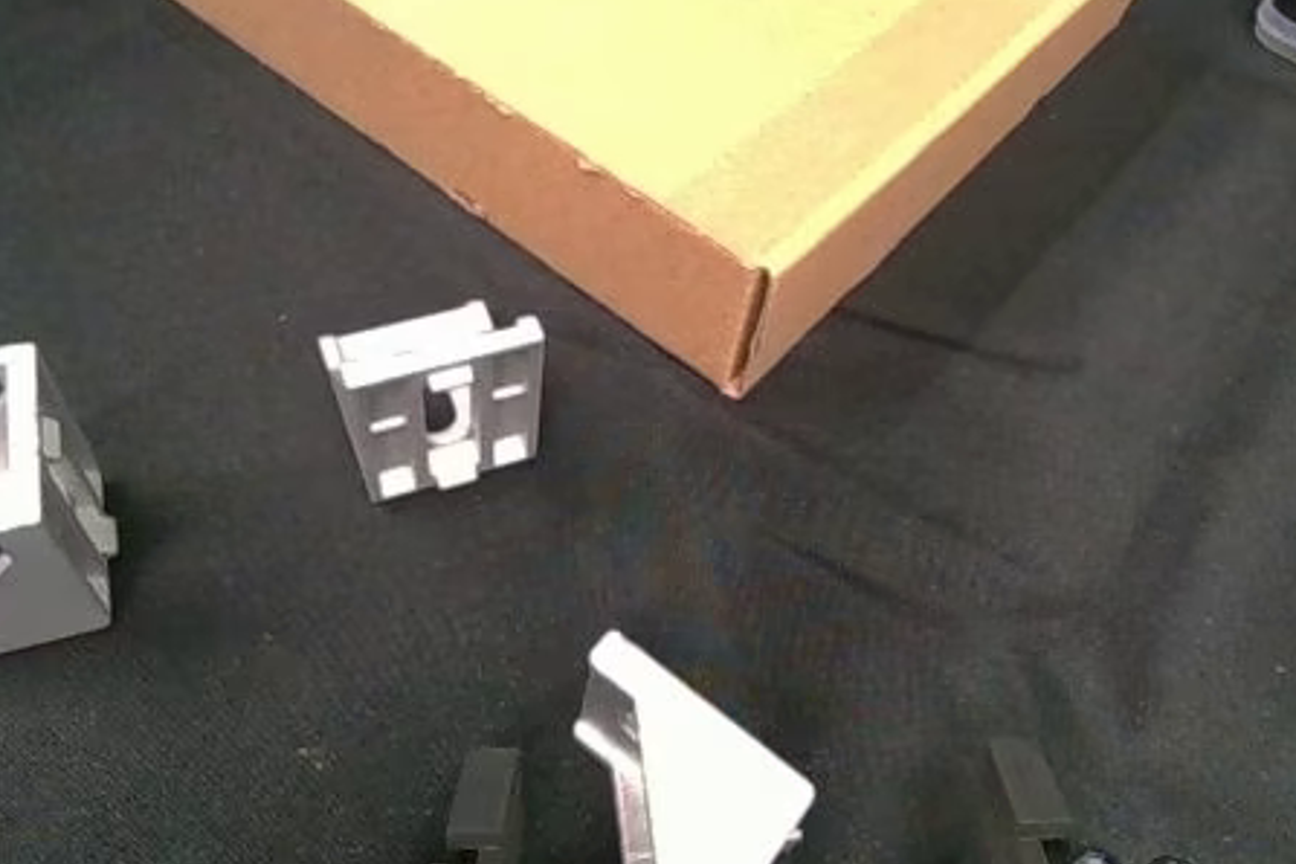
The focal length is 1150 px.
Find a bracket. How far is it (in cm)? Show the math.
Pixel: (450, 418)
Edge pixels: (347, 422), (542, 376)
Size in pixels = sqrt((542 - 347)^2 + (422 - 376)^2) = 200 px
Real size: about 3.5 cm
Distance = focal length * real size / size in pixels = 1150 * 3.5 / 200 = 20.1 cm
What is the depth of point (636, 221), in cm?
23.1
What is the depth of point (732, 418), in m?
0.244
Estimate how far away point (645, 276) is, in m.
0.241
